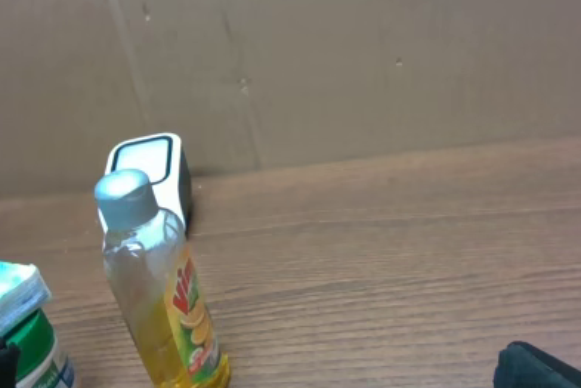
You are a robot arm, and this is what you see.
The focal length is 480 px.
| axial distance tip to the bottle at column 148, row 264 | 0.149 m. |
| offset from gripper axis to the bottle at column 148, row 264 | 0.066 m to the left, 0.075 m down. |
